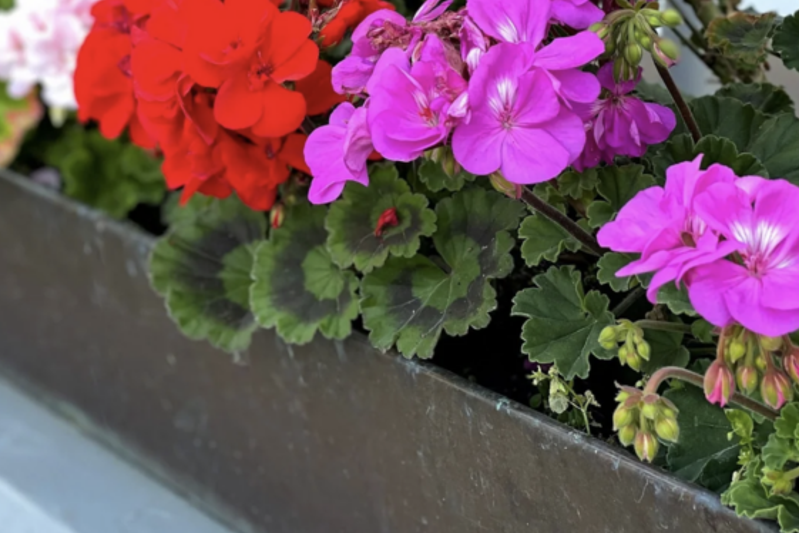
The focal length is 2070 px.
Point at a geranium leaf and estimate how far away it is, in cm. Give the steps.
Location: (443, 277)
Edges: (379, 347), (512, 203)
Size in pixels = sqrt((512 - 379)^2 + (347 - 203)^2) = 196 px
Physical size ≈ 5.6 cm
Depth = focal length * physical size / size in pixels = 2070 * 5.6 / 196 = 59.1 cm
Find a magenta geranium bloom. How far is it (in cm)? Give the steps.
Location: (668, 225)
Edges: (627, 275), (719, 164)
Size in pixels = sqrt((719 - 627)^2 + (275 - 164)^2) = 144 px
Physical size ≈ 3.5 cm
Depth = focal length * physical size / size in pixels = 2070 * 3.5 / 144 = 50.3 cm
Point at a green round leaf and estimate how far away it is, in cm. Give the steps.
Location: (211, 270)
Edges: (208, 200), (211, 342)
Size in pixels = sqrt((211 - 208)^2 + (342 - 200)^2) = 142 px
Physical size ≈ 4.5 cm
Depth = focal length * physical size / size in pixels = 2070 * 4.5 / 142 = 65.6 cm
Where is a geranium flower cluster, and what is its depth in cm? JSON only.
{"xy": [509, 52], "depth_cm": 51.9}
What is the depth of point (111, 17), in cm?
61.9
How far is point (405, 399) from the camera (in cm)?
59.6
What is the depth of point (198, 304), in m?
0.647
